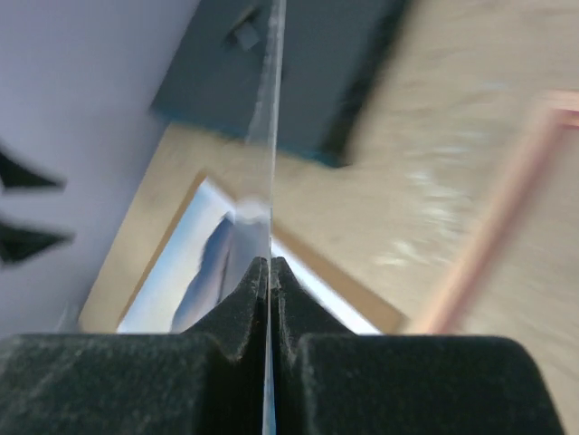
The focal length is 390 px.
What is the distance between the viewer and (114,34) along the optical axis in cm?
69.1

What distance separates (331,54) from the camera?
1.490 feet

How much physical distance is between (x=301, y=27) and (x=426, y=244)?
0.320 m

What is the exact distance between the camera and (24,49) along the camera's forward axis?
2.004 ft

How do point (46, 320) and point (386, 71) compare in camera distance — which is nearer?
point (386, 71)

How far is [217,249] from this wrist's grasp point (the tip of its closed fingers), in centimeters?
40.2

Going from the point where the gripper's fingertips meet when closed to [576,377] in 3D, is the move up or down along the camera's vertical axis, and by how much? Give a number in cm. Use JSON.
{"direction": "down", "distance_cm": 9.1}

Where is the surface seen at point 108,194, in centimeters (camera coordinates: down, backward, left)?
(-4.6, -76.6, 36.2)

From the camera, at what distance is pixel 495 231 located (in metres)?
0.329

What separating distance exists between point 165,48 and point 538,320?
74.8 cm

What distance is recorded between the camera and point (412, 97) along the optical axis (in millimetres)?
422

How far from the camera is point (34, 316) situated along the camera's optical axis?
0.743 meters

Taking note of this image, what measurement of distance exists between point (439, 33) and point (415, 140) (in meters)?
0.124

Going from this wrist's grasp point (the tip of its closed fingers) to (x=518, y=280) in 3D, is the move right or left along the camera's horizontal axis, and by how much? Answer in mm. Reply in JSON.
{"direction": "right", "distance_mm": 185}

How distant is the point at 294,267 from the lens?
447 millimetres

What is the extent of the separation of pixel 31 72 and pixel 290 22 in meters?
0.439

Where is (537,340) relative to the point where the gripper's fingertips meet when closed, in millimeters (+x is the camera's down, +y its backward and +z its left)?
(71, -140, -188)

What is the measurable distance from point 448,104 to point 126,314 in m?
0.566

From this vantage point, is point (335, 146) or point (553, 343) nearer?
point (553, 343)

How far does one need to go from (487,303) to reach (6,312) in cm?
79.8

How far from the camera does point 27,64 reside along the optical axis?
619mm

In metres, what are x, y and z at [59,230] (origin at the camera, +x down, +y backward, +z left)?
(0.025, -0.725, 0.439)

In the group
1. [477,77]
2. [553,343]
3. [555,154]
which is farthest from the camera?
[477,77]

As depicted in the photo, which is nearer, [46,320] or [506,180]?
[506,180]

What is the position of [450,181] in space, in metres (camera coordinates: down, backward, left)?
(-0.033, -0.368, -0.147)

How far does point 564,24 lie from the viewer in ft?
1.137

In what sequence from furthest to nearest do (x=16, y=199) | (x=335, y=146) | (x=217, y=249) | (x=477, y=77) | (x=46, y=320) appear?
1. (x=46, y=320)
2. (x=16, y=199)
3. (x=217, y=249)
4. (x=335, y=146)
5. (x=477, y=77)
